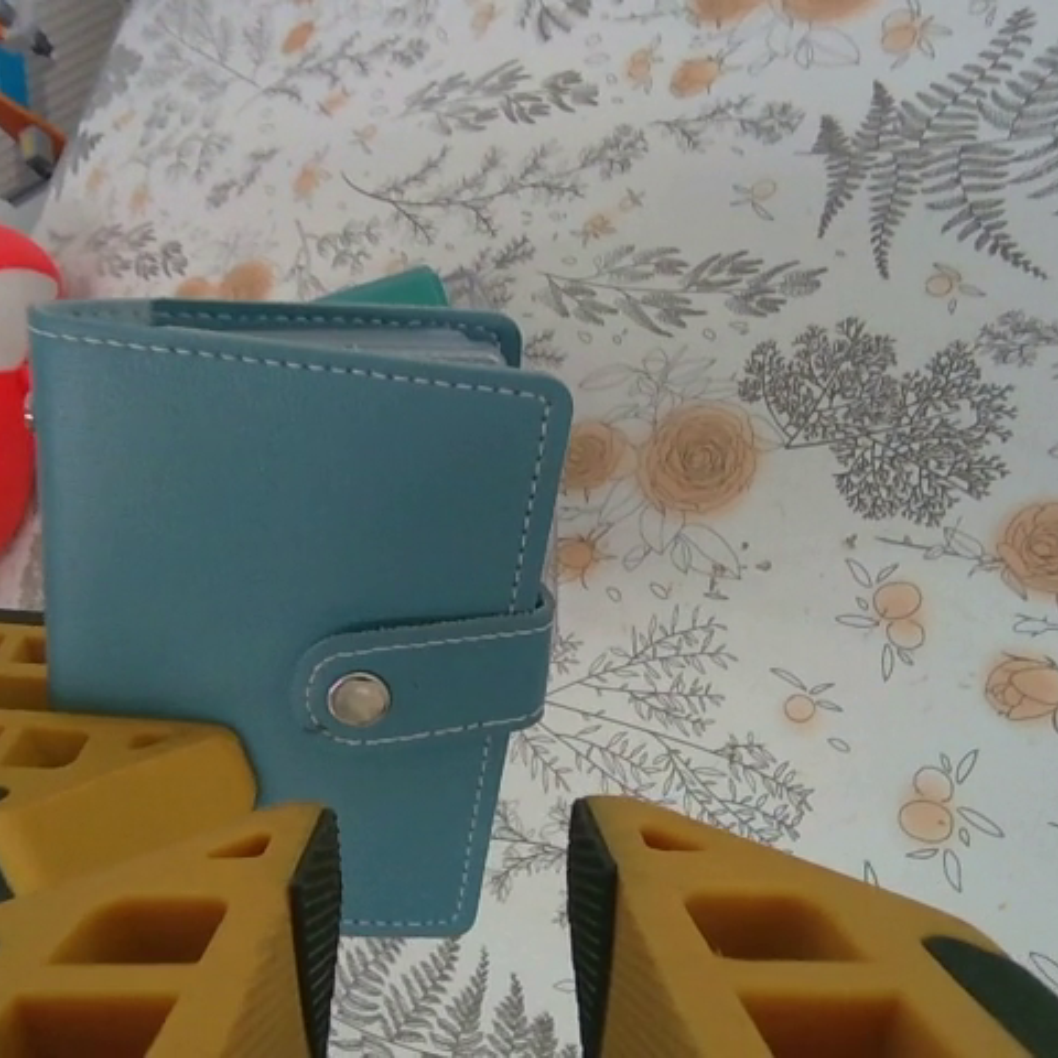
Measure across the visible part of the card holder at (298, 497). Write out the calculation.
Real size ≈ 7.9 cm
Edge pixels: (47, 614), (552, 621)
Size in the image = √((552 − 47)² + (621 − 614)²) = 505 px
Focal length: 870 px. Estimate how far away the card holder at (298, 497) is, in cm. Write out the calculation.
Depth = focal length × real size ÷ size in the image = 870 × 7.9 ÷ 505 = 13.6 cm
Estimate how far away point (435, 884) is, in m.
0.15
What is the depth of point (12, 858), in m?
0.12
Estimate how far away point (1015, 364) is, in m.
0.26
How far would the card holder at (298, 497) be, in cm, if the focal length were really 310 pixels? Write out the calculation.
Depth = focal length × real size ÷ size in the image = 310 × 7.9 ÷ 505 = 4.8 cm
